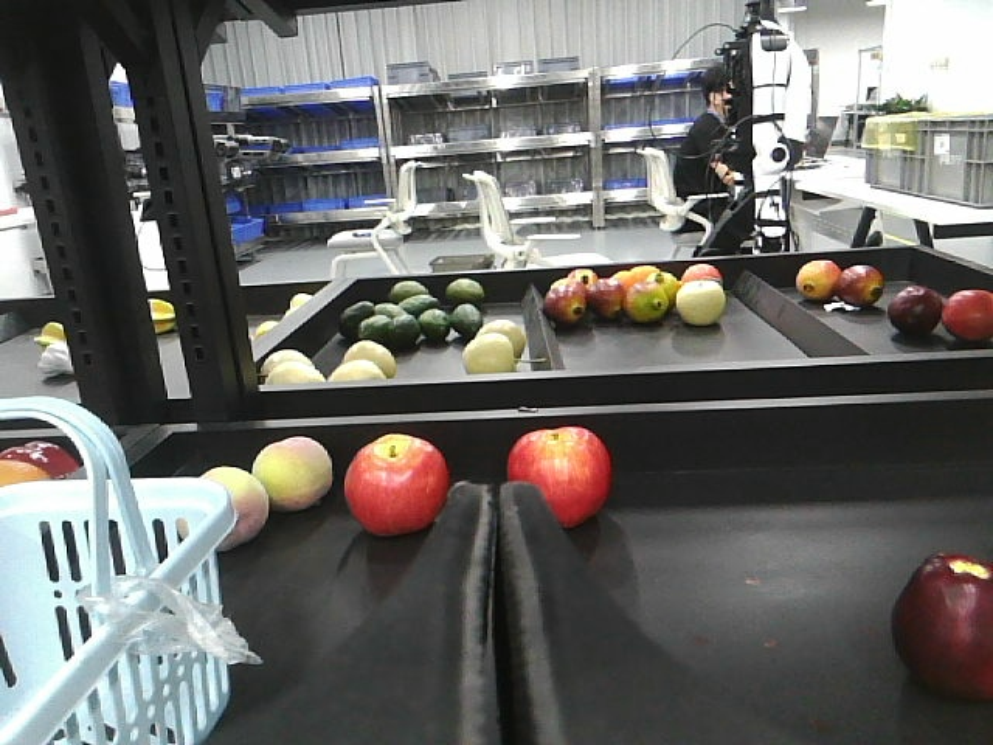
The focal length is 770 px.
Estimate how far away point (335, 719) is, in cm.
6.0
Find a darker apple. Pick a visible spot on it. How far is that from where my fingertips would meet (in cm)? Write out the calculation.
Where the fingertips would meet: pixel (492, 542), depth ≈ 12.0 cm
Darker apple: pixel (916, 309), depth ≈ 116.1 cm
Forward = object depth − fingertip depth = 116.1 − 12.0 = 104.1 cm
Right of the fingertips ≈ 63.8 cm
Down from the fingertips ≈ -9.3 cm
Distance = √(forward² + right² + down²) = √(104.1² + 63.8² + (-9.3)²) = 122.4 cm
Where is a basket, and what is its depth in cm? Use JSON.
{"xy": [78, 683], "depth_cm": 34.0}
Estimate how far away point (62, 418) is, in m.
0.381
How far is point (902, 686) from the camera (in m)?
0.495
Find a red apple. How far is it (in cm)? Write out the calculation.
Location: (567, 461)
Opposite edges: (526, 434), (604, 501)
Apparent size = √((604 − 526)² + (501 − 434)²) = 103 px
True size ≈ 9.5 cm
Depth = focal length × true size / apparent size = 770 × 9.5 / 103 = 71.0 cm
